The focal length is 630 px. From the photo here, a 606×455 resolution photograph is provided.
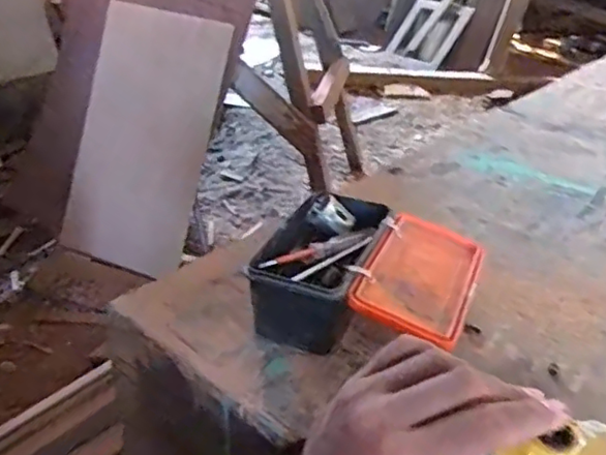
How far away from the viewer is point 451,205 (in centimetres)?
68.8

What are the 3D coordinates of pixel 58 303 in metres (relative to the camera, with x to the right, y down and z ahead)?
(-0.629, 0.196, 1.633)

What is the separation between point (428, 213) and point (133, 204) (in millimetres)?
1237

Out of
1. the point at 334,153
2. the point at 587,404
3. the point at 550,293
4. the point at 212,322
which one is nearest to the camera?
the point at 587,404

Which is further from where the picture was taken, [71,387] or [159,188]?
[159,188]

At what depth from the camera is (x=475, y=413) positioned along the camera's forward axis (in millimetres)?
306

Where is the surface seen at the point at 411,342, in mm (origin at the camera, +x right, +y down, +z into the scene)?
(60, 64, 351)

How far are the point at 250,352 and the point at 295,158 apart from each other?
7.444 ft

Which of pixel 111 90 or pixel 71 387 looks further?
pixel 111 90

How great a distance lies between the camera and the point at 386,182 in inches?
28.68

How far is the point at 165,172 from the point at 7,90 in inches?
32.97

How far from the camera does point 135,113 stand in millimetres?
1627

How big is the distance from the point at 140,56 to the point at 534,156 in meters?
1.113

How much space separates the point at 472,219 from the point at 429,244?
17.2 centimetres

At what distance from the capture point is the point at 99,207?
1752mm

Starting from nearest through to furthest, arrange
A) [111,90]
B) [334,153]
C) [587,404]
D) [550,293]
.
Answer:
1. [587,404]
2. [550,293]
3. [111,90]
4. [334,153]

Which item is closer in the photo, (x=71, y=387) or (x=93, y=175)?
(x=71, y=387)

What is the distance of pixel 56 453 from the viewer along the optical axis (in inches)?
46.88

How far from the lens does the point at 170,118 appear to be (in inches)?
64.28

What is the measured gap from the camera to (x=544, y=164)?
79.5 cm

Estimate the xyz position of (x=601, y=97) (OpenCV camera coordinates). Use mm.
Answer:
(488, -212, 1038)

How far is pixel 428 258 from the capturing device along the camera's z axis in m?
0.499

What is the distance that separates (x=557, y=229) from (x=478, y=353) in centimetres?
24.0
